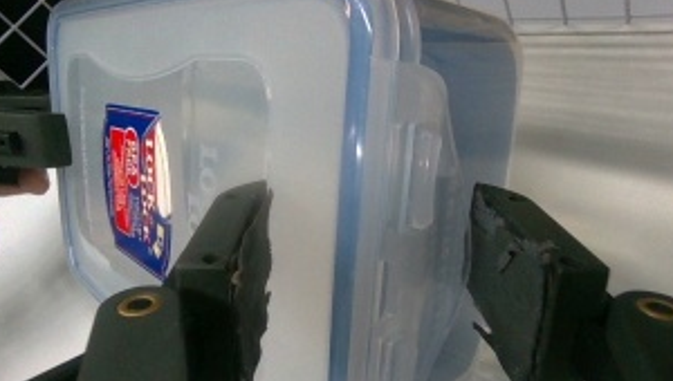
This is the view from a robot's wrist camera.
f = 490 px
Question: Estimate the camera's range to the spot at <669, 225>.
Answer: 15.2 centimeters.

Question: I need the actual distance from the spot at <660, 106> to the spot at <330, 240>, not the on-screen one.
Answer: 15.5 centimeters.

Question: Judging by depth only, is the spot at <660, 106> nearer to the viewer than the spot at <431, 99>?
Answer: No.

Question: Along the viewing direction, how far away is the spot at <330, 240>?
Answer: 8.5 centimeters.

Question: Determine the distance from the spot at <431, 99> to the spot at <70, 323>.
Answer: 29.2 centimeters.

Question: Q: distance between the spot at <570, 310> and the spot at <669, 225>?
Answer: 10.5 centimeters.

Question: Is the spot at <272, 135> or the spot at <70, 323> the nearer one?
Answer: The spot at <272, 135>.

